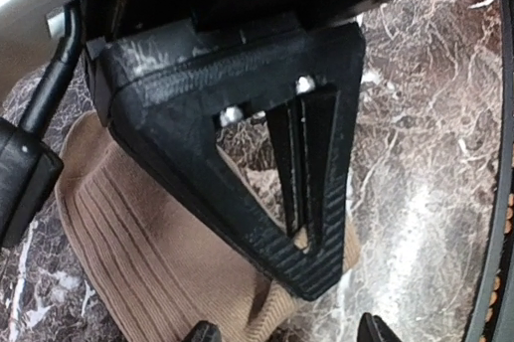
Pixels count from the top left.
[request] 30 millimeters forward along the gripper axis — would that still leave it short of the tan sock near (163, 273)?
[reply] Yes.
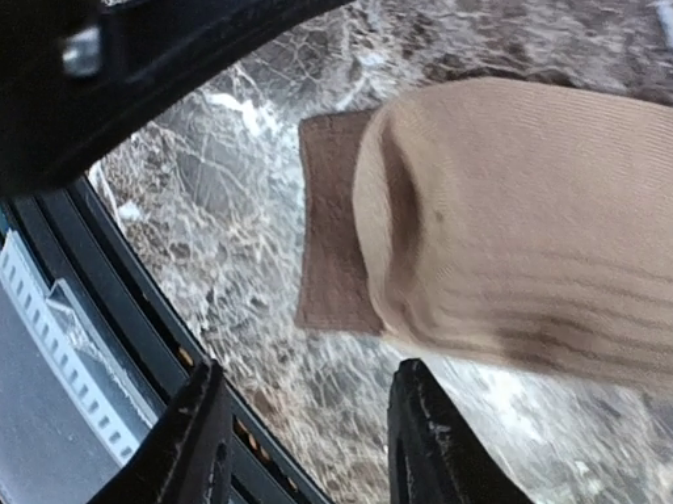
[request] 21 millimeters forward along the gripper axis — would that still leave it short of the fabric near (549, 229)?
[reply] Yes.
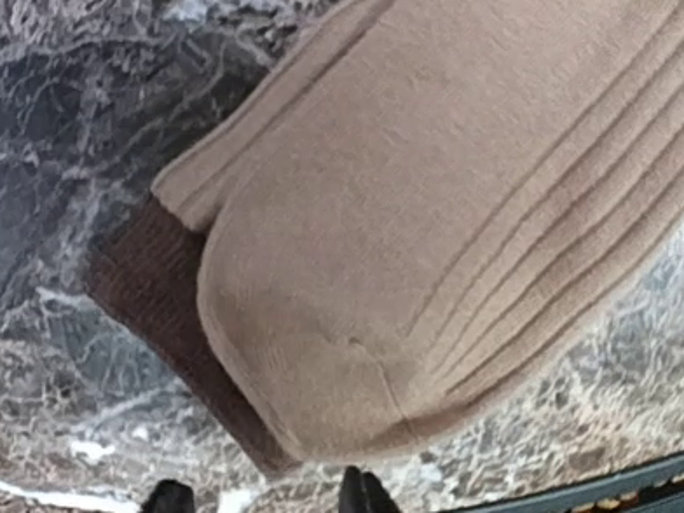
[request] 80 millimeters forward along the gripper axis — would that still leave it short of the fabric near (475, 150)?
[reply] No.
